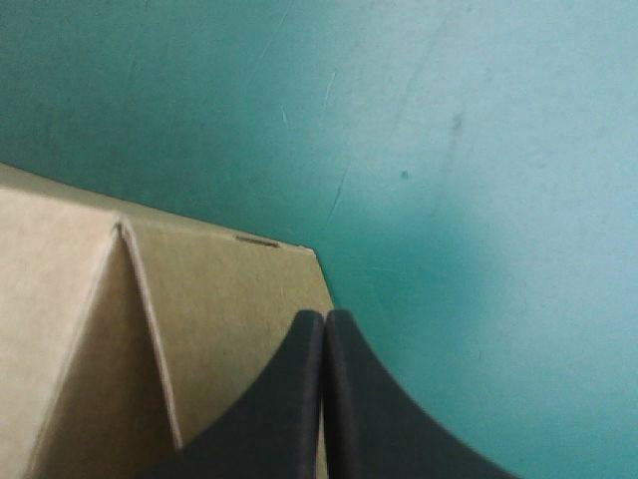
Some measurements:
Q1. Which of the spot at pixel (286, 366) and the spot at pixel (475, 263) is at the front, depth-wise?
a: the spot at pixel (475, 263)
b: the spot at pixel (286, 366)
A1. b

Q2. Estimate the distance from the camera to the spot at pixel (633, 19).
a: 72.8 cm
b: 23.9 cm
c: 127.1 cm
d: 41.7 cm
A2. b

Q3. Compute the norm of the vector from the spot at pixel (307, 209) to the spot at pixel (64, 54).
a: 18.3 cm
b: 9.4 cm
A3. a

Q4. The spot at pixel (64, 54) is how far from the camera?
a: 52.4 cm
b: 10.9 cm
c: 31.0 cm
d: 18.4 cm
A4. c

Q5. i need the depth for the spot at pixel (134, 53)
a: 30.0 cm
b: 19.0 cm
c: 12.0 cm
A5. a

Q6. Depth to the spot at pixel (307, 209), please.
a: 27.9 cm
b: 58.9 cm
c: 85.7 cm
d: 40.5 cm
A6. a

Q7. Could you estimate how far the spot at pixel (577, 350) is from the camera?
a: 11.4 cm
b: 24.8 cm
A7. b

